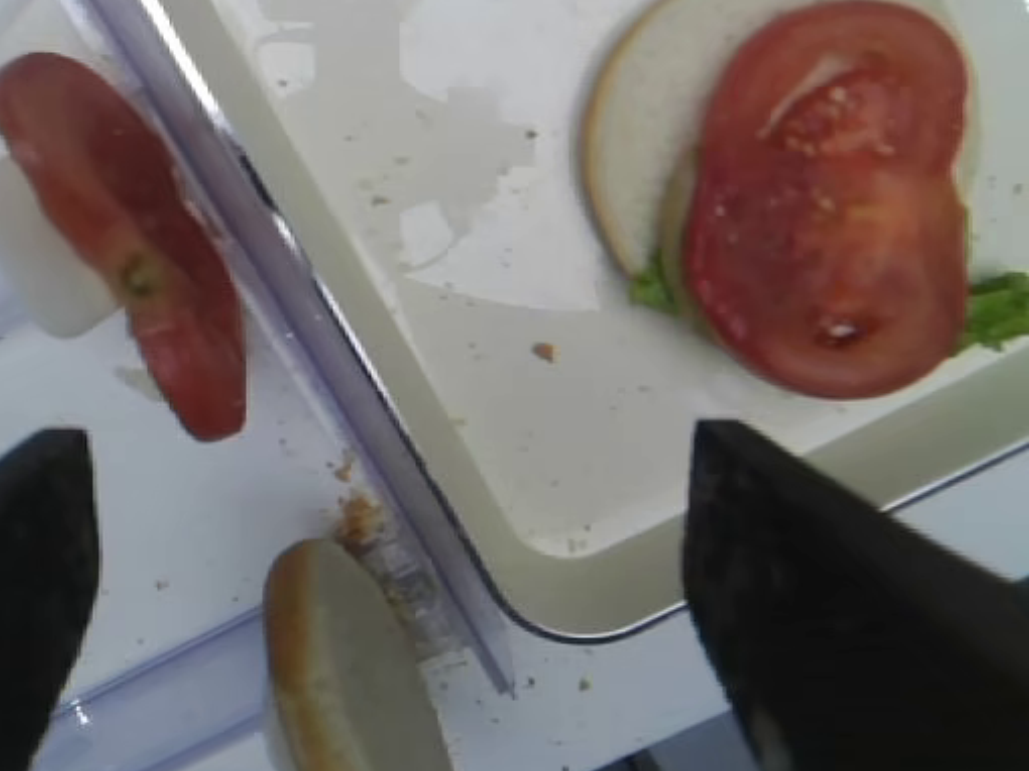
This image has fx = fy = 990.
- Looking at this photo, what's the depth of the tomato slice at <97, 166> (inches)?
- 7.7 inches or so.
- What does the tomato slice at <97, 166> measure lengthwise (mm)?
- 84 millimetres end to end.
